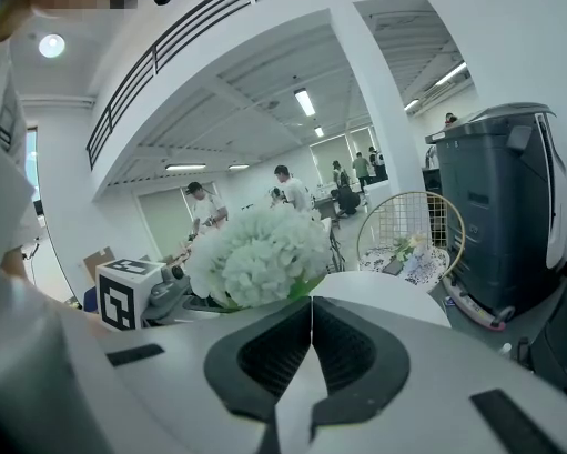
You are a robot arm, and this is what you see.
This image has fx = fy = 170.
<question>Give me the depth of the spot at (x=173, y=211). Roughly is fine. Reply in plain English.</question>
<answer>I'd estimate 5.1 m.</answer>
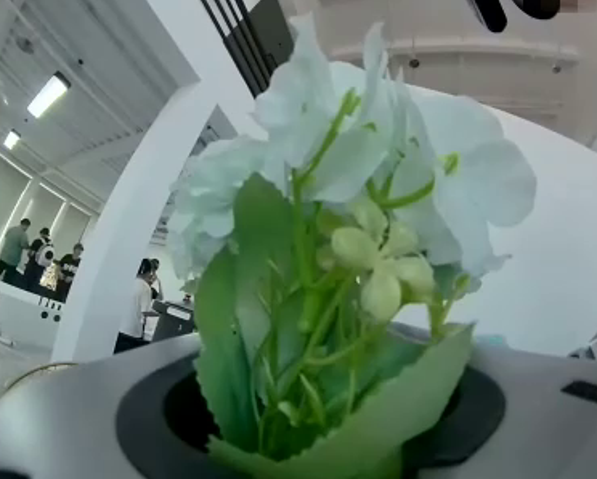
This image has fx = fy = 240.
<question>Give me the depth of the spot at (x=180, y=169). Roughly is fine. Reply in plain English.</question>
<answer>I'd estimate 1.3 m.</answer>
